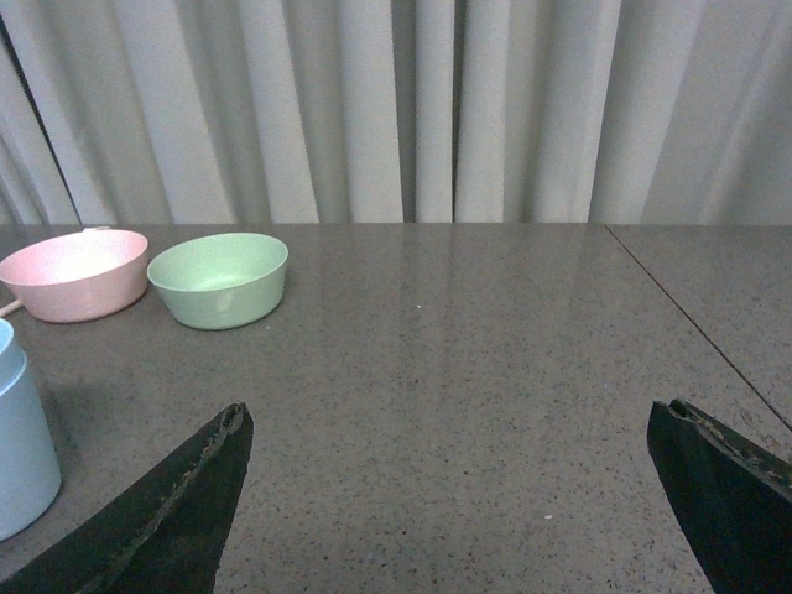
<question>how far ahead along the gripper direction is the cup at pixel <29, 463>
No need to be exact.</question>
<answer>Approximately 94 mm</answer>
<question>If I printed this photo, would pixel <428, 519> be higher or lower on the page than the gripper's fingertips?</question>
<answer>Lower</answer>
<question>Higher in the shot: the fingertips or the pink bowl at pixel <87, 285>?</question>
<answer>The pink bowl at pixel <87, 285></answer>
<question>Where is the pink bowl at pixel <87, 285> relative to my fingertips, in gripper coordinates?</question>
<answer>267 mm left, then 121 mm down, then 283 mm forward</answer>
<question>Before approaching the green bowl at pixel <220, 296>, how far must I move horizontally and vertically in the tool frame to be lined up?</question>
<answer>147 mm left, then 120 mm down</answer>
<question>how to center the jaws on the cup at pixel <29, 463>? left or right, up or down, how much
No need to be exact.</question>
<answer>192 mm left, then 122 mm down</answer>
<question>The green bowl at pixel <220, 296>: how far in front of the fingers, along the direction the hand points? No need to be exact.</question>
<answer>Approximately 261 mm</answer>
